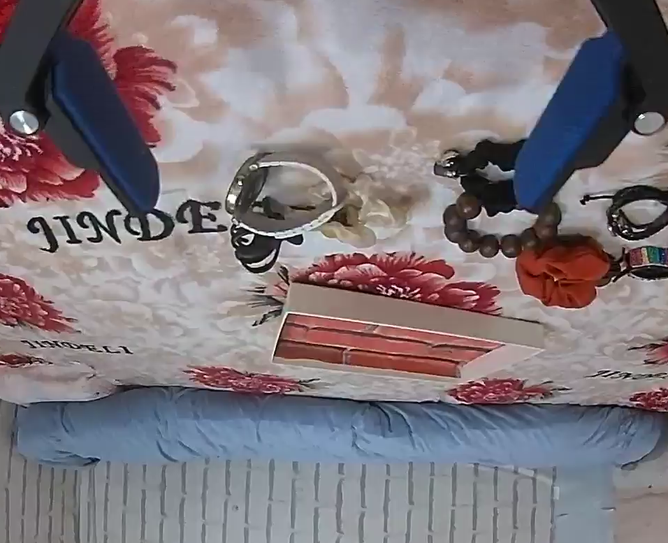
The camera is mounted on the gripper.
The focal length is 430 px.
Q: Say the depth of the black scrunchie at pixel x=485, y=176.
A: 272 mm
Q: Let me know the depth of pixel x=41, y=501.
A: 1054 mm
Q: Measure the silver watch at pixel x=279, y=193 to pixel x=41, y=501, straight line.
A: 1448 mm
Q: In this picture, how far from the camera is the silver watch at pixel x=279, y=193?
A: 319 mm
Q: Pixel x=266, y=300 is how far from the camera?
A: 520 mm
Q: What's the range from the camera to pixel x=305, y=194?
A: 317 mm
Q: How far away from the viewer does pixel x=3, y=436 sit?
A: 934 mm
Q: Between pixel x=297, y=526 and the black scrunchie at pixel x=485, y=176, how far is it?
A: 1384 mm
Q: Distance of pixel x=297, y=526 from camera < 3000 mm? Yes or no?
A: yes
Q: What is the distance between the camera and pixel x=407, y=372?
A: 694 mm
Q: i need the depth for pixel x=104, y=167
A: 88 mm
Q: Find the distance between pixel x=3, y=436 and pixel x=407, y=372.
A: 1176 mm
